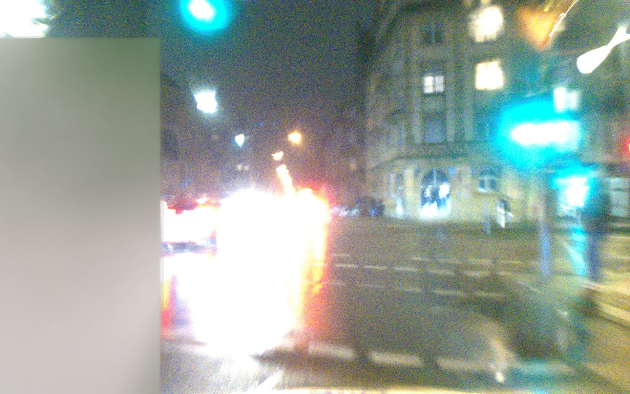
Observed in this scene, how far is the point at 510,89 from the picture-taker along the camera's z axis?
3766 centimetres

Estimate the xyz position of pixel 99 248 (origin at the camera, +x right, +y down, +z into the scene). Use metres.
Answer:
(-3.37, 0.80, 8.09)

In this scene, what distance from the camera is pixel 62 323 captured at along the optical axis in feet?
20.8

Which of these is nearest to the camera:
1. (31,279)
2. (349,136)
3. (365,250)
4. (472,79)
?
(31,279)

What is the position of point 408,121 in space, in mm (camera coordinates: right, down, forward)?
(6865, -5331, 41039)

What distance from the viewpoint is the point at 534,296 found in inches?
306

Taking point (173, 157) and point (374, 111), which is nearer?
point (374, 111)

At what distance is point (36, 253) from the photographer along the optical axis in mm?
6630

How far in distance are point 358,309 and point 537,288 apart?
3178mm

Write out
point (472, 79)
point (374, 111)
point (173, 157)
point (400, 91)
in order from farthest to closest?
point (173, 157) > point (374, 111) > point (400, 91) > point (472, 79)

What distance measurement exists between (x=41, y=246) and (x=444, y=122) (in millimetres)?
36460

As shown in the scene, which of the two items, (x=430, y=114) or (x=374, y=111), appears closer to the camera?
(x=430, y=114)

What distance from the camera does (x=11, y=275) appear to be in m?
6.60

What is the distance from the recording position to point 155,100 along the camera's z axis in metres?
76.0

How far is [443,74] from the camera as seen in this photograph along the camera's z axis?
40357mm

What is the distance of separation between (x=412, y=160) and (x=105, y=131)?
139 feet

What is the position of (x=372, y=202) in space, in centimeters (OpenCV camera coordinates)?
(495, 73, 4997)

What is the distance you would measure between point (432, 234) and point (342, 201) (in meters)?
13.7

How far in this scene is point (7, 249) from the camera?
261 inches

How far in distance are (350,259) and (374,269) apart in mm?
1379

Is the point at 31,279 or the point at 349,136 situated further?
the point at 349,136

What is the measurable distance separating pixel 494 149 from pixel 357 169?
27366 mm

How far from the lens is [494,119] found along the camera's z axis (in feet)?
128
